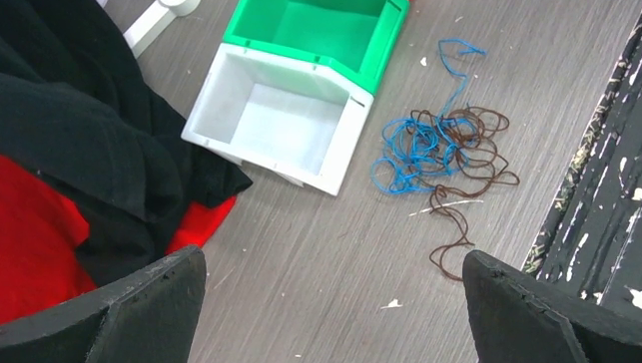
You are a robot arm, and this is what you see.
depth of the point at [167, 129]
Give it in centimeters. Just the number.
57.9
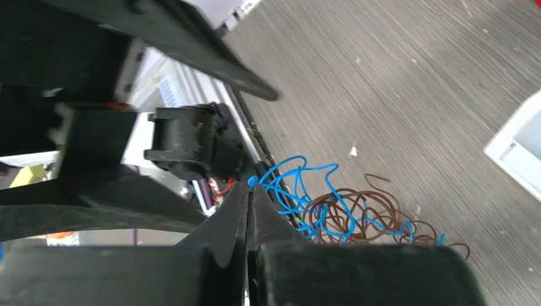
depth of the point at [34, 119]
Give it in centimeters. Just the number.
15.9
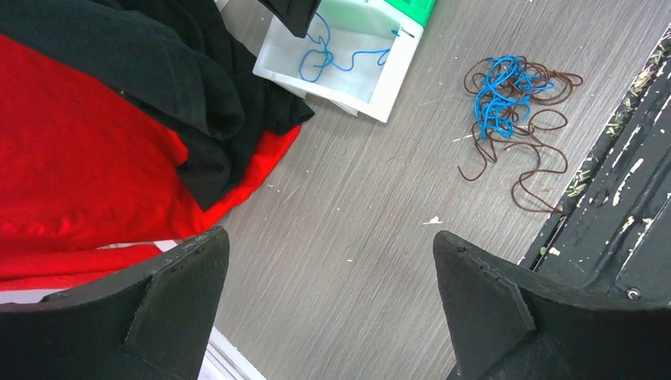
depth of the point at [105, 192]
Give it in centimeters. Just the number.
41.2
